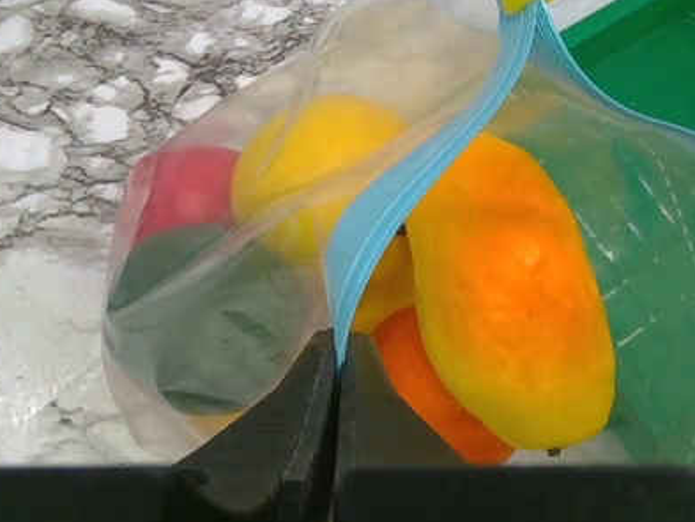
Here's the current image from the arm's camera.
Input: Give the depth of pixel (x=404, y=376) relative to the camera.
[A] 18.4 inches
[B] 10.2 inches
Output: [B]
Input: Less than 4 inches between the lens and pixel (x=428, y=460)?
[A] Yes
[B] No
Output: [A]
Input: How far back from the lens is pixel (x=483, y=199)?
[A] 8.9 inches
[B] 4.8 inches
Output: [A]
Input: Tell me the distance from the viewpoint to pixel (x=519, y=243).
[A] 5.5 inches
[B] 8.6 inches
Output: [B]
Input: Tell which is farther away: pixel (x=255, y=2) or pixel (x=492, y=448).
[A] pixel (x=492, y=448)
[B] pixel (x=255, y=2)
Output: [B]
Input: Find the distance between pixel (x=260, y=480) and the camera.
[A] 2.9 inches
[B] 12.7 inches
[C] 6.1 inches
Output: [A]
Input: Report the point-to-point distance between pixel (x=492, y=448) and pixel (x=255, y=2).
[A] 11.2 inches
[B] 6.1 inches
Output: [A]
